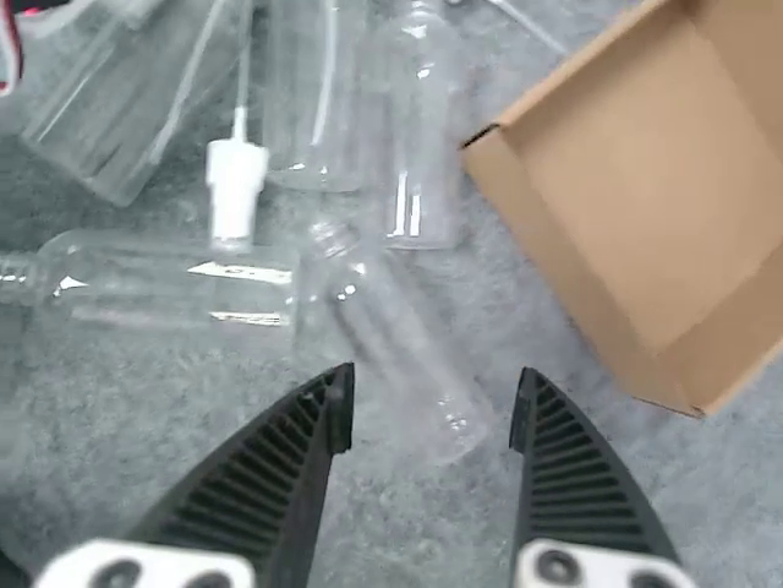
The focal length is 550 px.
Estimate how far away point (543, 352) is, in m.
0.279
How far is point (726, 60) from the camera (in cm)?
30.4
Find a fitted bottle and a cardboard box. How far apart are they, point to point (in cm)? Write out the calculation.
Fitted bottle: at (398, 339), depth ≈ 26.4 cm
Cardboard box: at (631, 172), depth ≈ 29.6 cm
Offset across the image ≈ 15.2 cm
Depth offset = 29.6 - 26.4 = 3.2 cm
Total distance = √(offset across the image² + depth offset²) = √(15.2² + 3.2²) = 15.5 cm
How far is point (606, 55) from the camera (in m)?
0.295
